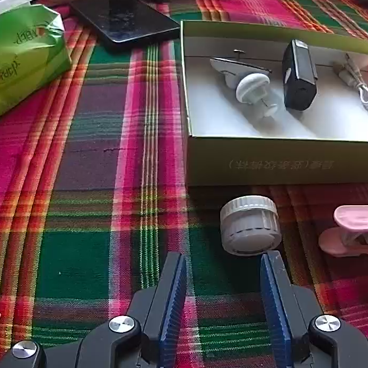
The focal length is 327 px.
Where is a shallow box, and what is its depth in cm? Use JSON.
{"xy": [338, 164], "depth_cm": 17.8}
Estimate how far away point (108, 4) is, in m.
0.33
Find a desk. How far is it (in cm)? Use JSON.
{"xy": [96, 221], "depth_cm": 15.9}
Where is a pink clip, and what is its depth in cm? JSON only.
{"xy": [366, 228], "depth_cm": 14.4}
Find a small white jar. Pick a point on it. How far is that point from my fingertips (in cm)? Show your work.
Where the fingertips would meet: at (221, 263), depth ≈ 13.1 cm
Small white jar: at (250, 224), depth ≈ 14.1 cm
Ahead = object depth - fingertip depth = 14.1 - 13.1 = 1.0 cm
Right of the fingertips ≈ 1.2 cm
Down from the fingertips ≈ -1.5 cm
Total distance = √(ahead² + right² + down²) = √(1.0² + 1.2² + (-1.5)²) = 2.2 cm
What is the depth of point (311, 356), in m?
0.07
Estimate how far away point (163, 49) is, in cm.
27.8
